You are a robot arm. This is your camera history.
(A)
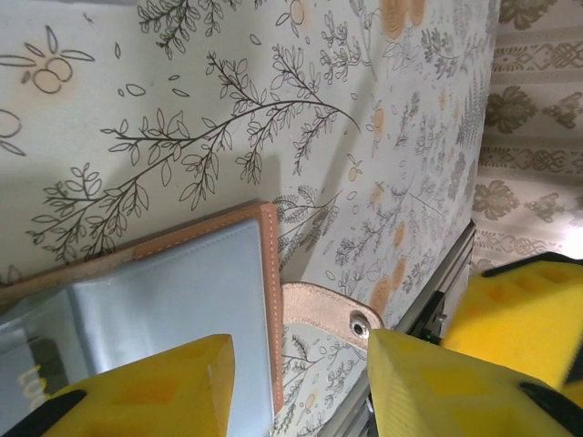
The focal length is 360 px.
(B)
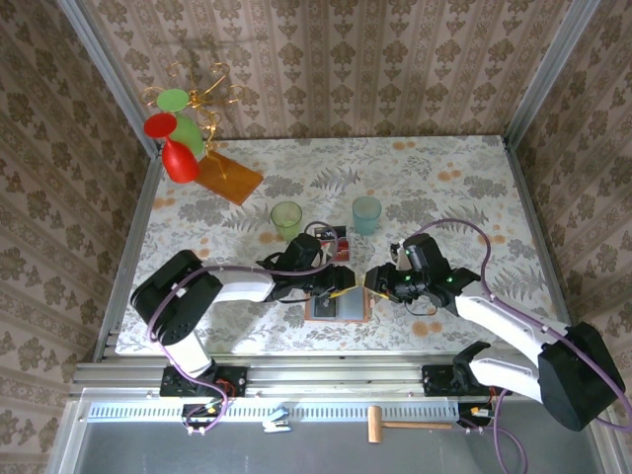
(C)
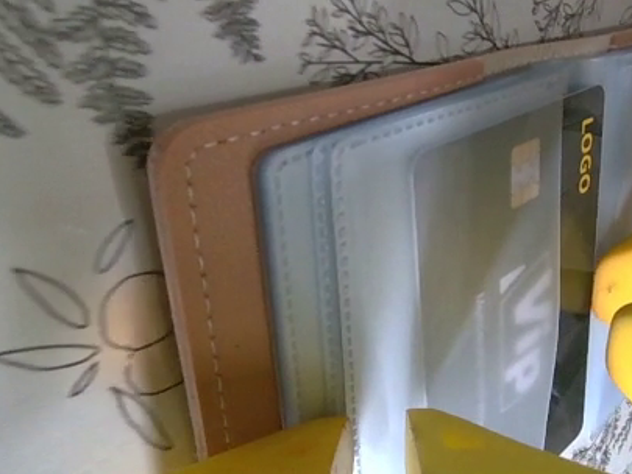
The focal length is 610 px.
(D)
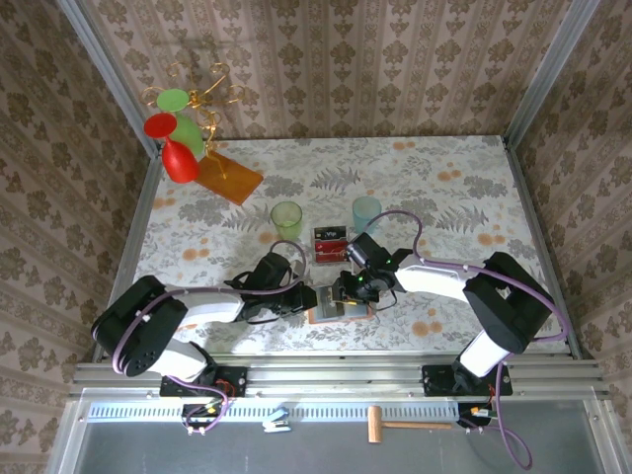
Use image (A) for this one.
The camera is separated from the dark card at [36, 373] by 8 cm.
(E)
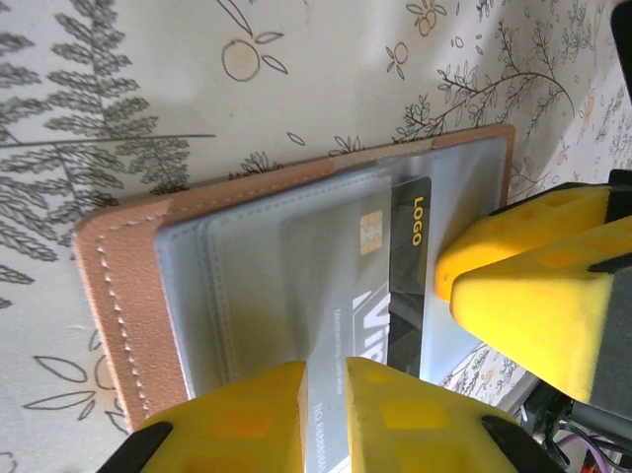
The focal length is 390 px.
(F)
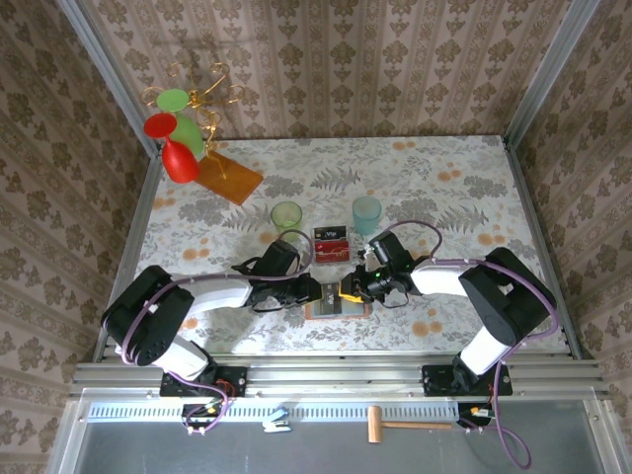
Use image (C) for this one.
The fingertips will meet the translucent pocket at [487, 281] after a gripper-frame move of 2 cm to the right, 1 cm up and 3 cm forward.
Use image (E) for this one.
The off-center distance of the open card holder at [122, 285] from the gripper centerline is 4 cm to the left.
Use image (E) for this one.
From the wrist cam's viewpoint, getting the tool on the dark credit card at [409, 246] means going up.
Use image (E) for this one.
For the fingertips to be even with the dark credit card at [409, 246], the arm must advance 4 cm.
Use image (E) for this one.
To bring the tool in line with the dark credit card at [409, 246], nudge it right.
